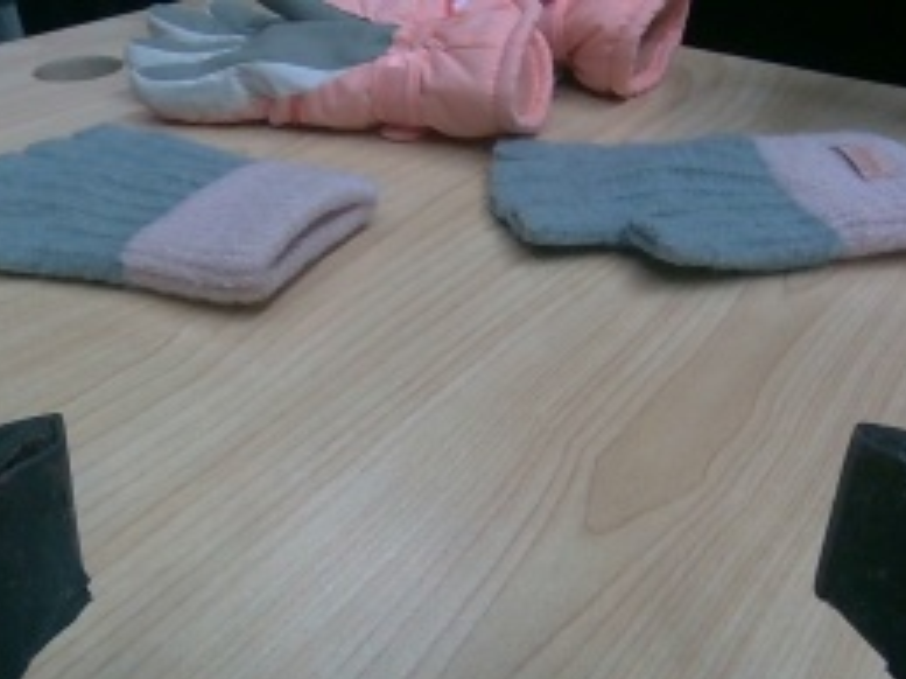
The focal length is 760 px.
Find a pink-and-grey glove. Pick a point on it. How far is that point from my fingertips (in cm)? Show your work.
Where the fingertips would meet: pixel (442, 471), depth ≈ 11.4 cm
Pink-and-grey glove: pixel (288, 61), depth ≈ 33.1 cm
Forward = object depth - fingertip depth = 33.1 - 11.4 = 21.7 cm
Right of the fingertips ≈ -4.9 cm
Down from the fingertips ≈ -16.5 cm
Distance = sqrt(forward^2 + right^2 + down^2) = sqrt(21.7^2 + (-4.9)^2 + (-16.5)^2) = 27.7 cm
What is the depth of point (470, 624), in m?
0.15
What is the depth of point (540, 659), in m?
0.14
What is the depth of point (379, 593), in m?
0.15
